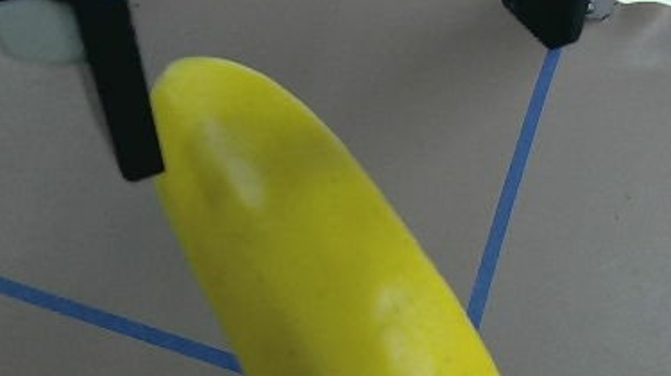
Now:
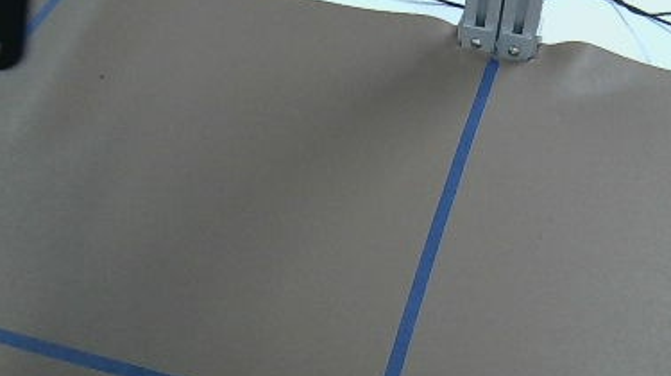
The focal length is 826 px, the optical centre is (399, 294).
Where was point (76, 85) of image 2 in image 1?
hidden
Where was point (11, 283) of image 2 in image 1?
[41, 233]
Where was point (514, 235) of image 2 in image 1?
[588, 213]
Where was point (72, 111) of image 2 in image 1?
hidden
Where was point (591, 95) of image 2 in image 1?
[669, 63]
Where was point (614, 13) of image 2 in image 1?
out of view
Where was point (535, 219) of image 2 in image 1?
[611, 197]
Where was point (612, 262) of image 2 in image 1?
out of view
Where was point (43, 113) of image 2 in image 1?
hidden
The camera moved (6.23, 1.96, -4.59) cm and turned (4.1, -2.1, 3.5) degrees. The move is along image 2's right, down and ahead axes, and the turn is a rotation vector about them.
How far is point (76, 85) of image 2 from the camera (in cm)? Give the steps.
Same point in image 1: hidden, so can't triangulate
Depth by eye ~ 68.1 cm
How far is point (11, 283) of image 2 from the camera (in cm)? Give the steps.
Same point in image 1: (41, 233)
Lens distortion: small
Corrected for the turn = (41, 233) rotated by (-4.1, 2.1, -3.5) degrees = (76, 313)
Parallax in x = 76 - 11 = 65 px
Pixels from centre = 76 - 399 = -323 px
Depth = (focal length * move right - pixels from centre * move ahead) / parallax = (826 * 6.23 - (-323) * (-4.59)) / 65 = (5145.98 - 1482.57) / 65 = 3663.41 / 65 = 56.4 cm
